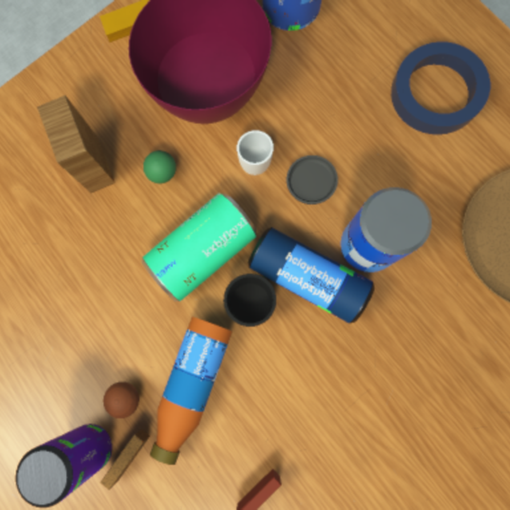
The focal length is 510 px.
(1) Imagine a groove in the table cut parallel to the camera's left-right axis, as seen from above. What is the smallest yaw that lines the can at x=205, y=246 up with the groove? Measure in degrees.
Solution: 41 degrees.
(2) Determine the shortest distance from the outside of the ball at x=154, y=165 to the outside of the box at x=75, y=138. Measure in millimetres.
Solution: 41 mm.
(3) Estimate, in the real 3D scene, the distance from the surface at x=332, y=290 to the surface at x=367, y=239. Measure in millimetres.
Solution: 81 mm.
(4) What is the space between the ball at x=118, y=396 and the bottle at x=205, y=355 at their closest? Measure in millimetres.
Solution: 24 mm.
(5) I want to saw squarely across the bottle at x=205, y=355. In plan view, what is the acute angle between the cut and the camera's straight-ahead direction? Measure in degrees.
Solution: 70 degrees.
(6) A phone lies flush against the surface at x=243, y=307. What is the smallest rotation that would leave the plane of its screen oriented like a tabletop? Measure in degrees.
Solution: 0 degrees.
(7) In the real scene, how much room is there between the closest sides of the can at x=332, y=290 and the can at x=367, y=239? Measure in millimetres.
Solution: 10 mm.
